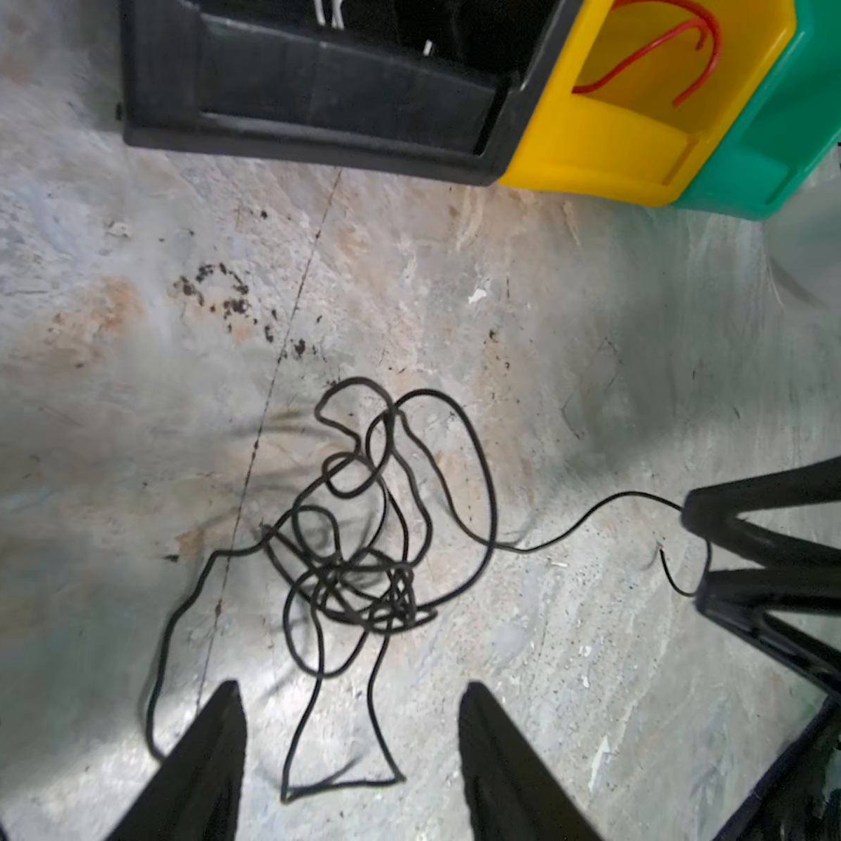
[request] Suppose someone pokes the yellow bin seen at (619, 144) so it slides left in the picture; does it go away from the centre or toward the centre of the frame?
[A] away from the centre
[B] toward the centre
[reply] B
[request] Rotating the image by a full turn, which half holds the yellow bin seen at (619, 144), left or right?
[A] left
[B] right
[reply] B
